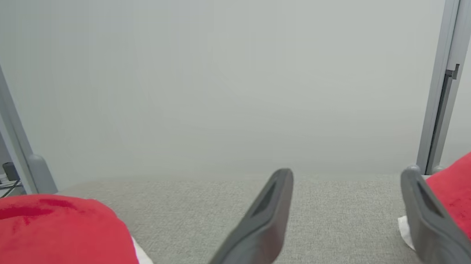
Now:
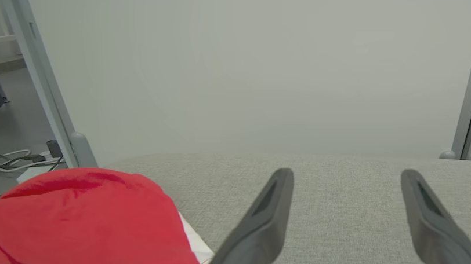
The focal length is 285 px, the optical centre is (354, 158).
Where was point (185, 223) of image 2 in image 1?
[138, 248]
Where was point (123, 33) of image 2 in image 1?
[84, 54]
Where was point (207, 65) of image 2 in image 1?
[172, 86]
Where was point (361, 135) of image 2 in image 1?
[328, 152]
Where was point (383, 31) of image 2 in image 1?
[346, 53]
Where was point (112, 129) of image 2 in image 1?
[72, 151]
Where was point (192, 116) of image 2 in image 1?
[156, 136]
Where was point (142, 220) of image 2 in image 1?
[93, 247]
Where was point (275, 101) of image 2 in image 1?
[242, 120]
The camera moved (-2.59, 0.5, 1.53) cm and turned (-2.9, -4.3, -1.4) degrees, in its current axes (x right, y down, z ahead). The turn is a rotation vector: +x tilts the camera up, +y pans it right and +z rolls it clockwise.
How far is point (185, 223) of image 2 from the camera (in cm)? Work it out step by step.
Match in image 1: (138, 248)
Lens distortion: too large to triangulate
Depth ≈ 25.9 cm
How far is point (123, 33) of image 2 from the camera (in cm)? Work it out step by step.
Match in image 1: (84, 54)
Lens distortion: too large to triangulate
Depth ≈ 60.3 cm
